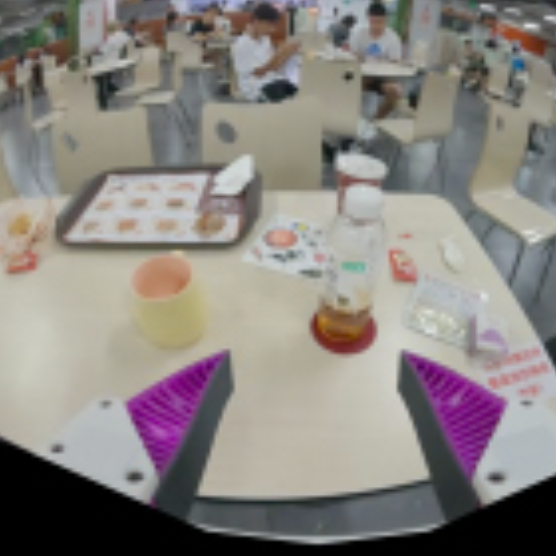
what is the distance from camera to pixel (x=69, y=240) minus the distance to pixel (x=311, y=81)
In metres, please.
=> -1.10 metres
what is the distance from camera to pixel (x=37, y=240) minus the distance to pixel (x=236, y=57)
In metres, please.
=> -1.67 metres
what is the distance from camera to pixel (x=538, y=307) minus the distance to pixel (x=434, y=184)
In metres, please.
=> -0.99 metres
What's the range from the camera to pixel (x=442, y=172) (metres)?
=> 2.27 metres
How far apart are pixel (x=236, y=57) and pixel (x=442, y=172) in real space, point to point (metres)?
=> 1.82 metres
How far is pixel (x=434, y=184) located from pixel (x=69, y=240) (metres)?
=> 2.57 metres
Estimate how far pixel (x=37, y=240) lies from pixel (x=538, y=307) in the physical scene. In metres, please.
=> 2.09 metres
